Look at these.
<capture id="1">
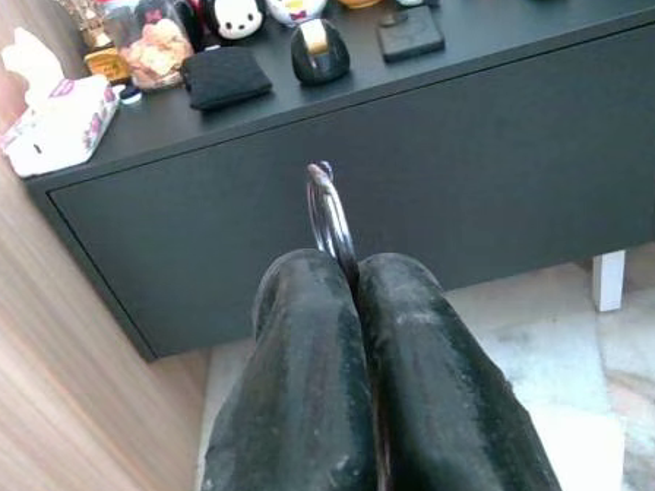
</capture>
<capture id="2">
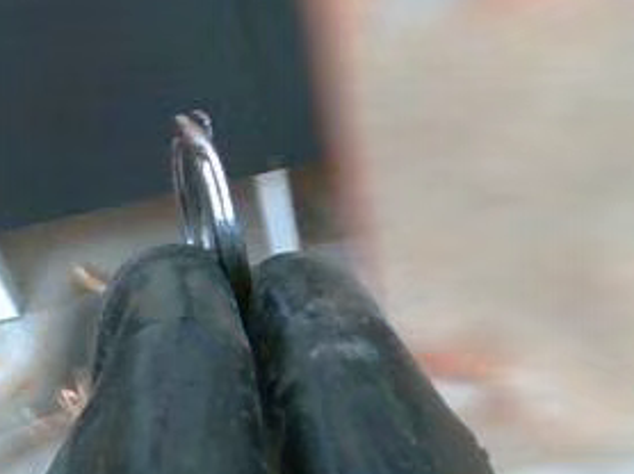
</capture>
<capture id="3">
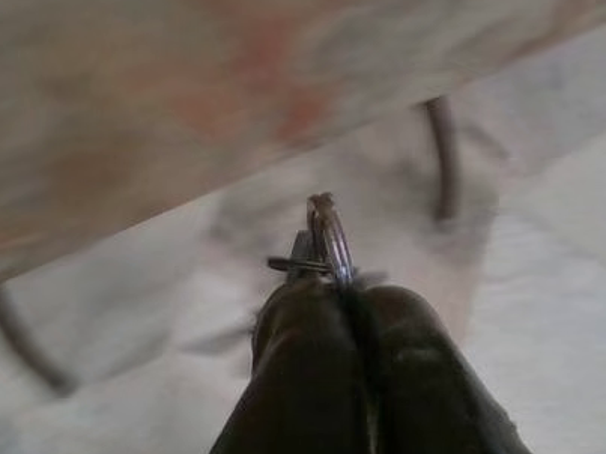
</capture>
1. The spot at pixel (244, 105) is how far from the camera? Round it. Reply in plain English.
38 centimeters, roughly.
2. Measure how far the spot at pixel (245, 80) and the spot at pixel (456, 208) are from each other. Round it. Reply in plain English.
Close to 46 centimeters.
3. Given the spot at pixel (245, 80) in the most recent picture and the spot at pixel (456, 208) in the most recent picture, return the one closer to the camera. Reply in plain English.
The spot at pixel (245, 80) in the most recent picture, it seems.
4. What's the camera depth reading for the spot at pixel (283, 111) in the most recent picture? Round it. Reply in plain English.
Close to 40 centimeters.
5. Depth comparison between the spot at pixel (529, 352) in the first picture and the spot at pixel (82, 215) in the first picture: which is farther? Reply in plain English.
The more distant is the spot at pixel (529, 352) in the first picture.
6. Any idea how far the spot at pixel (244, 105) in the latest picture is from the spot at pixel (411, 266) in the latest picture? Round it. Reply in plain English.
It comes to 41 centimeters.
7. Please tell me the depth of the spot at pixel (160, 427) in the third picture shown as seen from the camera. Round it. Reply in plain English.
The depth is 67 centimeters.
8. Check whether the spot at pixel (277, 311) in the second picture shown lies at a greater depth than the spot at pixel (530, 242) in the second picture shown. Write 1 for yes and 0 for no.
0
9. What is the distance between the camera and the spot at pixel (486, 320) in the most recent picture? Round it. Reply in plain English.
About 73 centimeters from the camera.
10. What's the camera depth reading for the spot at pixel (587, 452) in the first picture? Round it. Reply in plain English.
Maybe 88 centimeters.
